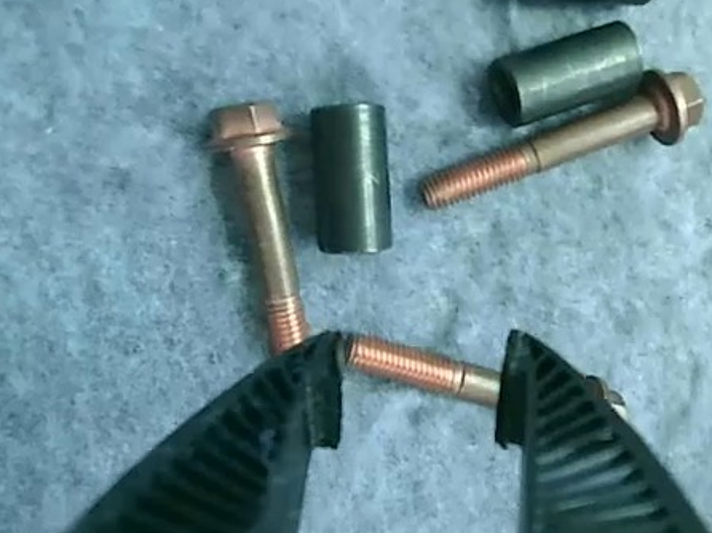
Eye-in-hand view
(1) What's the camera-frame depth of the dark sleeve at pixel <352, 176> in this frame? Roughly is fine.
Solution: The depth is 16 cm.
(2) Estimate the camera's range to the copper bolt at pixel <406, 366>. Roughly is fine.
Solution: I'd say 18 cm.
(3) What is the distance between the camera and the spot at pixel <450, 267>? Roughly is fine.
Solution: Roughly 19 cm from the viewpoint.
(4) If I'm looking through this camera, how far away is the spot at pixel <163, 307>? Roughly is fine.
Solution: Depth: 18 cm.
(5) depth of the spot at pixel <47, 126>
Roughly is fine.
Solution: It's 16 cm away.
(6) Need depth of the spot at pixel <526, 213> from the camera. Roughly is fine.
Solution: Approximately 19 cm.
